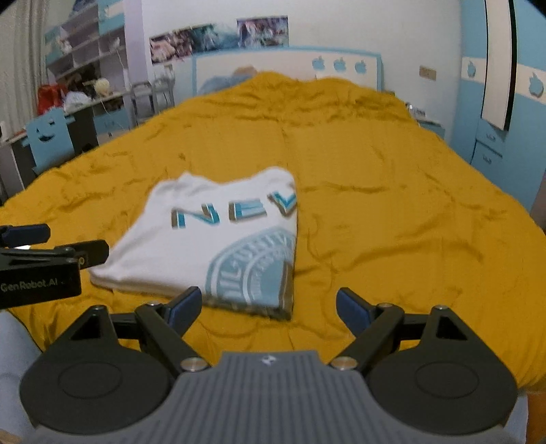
Between the surface at (279, 76) and the surface at (205, 336), the one more in the foreground is the surface at (205, 336).
Of the surface at (285, 304) and the surface at (375, 52), the camera is farther from the surface at (375, 52).
The camera's distance to the surface at (220, 345) comes out to 213 mm.
